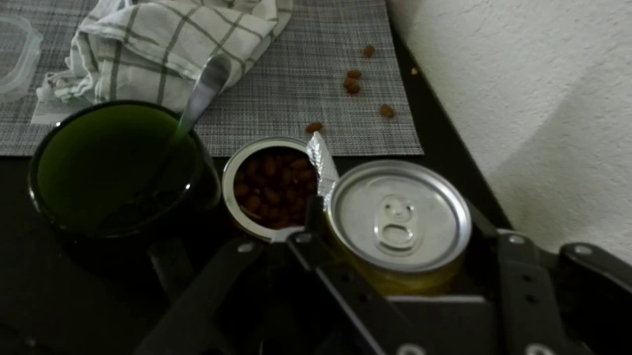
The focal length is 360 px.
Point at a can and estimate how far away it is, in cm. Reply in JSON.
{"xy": [398, 212], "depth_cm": 15.0}
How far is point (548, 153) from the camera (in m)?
0.31
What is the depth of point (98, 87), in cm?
30.7
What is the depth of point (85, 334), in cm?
25.3
